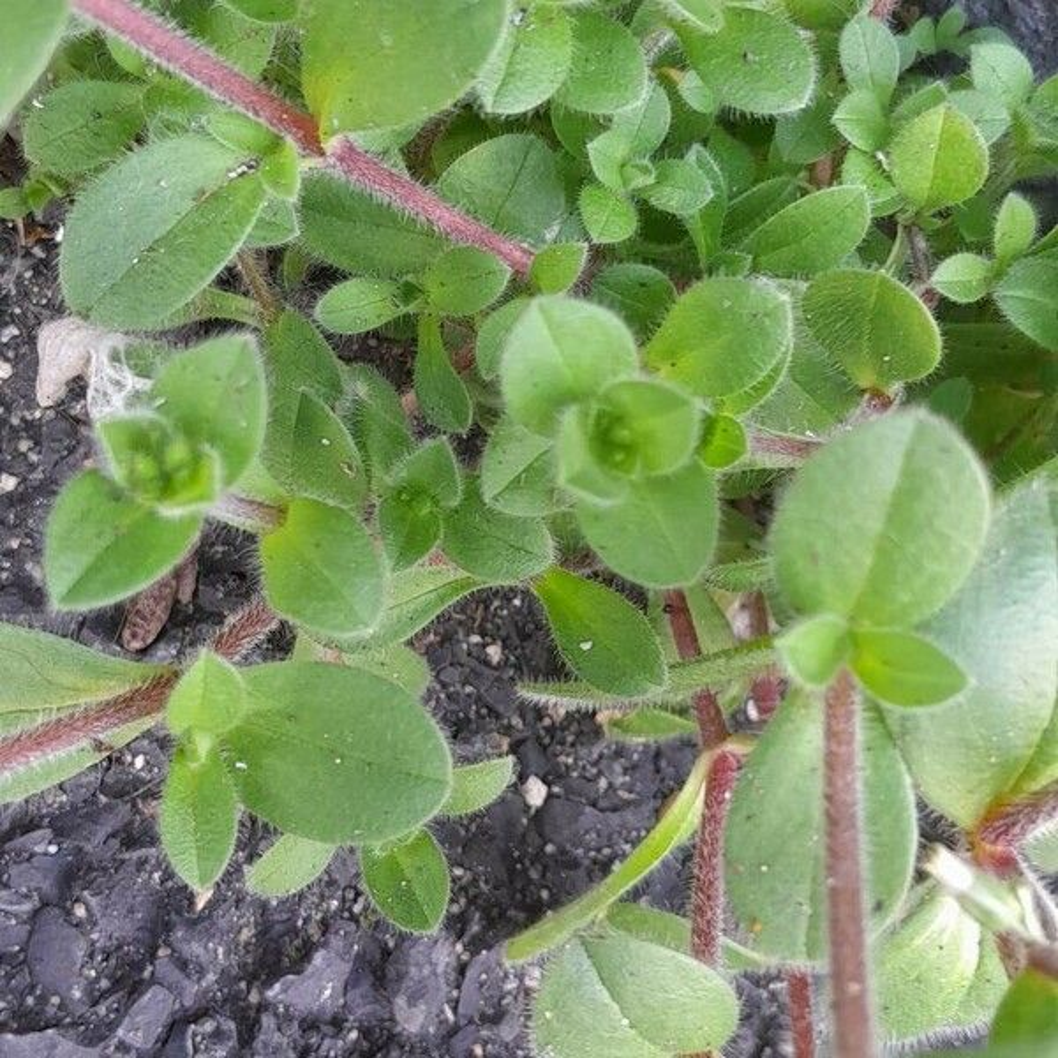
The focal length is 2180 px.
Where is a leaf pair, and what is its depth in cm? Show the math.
Location: (157, 476)
Opposite edges: (59, 603), (253, 342)
Size in pixels = sqrt((253 - 59)^2 + (603 - 342)^2) = 325 px
Real size: about 2.4 cm
Distance = focal length * real size / size in pixels = 2180 * 2.4 / 325 = 16.1 cm
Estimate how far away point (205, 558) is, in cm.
22.3
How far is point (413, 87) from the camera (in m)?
0.168
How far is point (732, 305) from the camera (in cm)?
17.5
